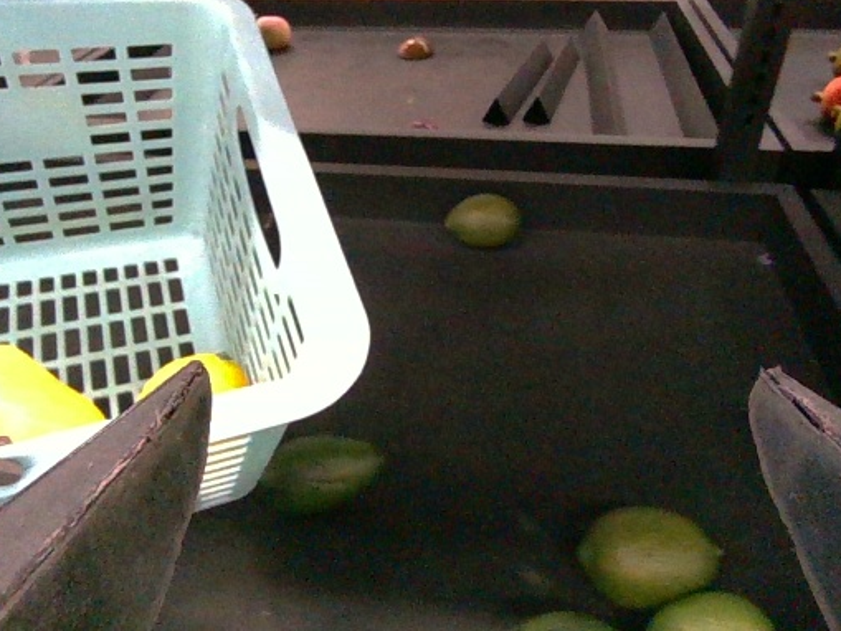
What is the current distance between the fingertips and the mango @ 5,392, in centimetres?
34 cm in a straight line.

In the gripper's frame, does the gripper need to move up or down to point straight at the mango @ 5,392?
You'd move down.

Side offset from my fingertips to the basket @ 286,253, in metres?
Probably 0.07 m left.

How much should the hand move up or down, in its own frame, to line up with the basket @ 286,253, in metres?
Move 0.07 m down.

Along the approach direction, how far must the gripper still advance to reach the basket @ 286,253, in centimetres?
16 cm from the fingertips.

